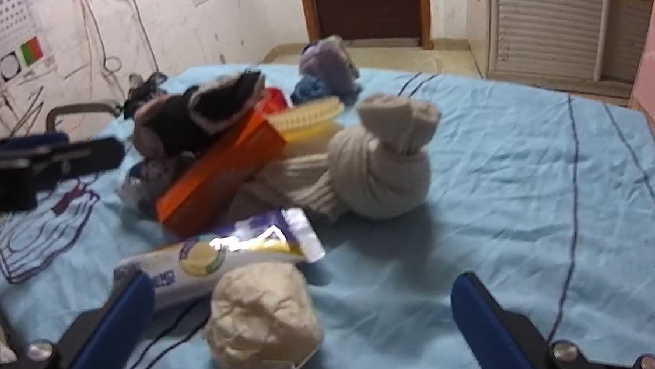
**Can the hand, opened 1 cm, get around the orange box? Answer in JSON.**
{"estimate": false}

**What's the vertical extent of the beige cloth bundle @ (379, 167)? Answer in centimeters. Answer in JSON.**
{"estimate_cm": 7}

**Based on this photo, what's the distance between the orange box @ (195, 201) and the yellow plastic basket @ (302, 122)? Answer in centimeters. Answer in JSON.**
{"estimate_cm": 9}

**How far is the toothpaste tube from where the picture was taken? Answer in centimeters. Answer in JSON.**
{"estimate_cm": 17}

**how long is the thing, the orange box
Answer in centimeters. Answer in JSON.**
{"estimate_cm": 9}

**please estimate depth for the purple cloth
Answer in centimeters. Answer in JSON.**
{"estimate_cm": 32}

